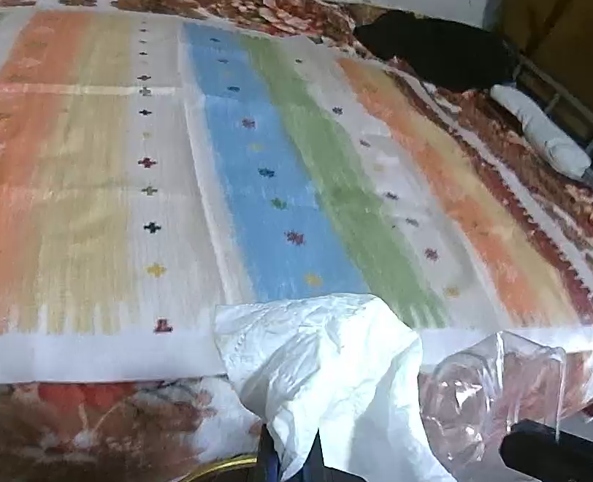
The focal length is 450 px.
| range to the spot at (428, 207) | 64 cm |
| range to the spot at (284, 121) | 67 cm |
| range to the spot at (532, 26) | 125 cm |
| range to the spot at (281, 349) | 12 cm |
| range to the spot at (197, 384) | 32 cm |
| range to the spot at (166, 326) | 33 cm |
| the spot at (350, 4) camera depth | 130 cm |
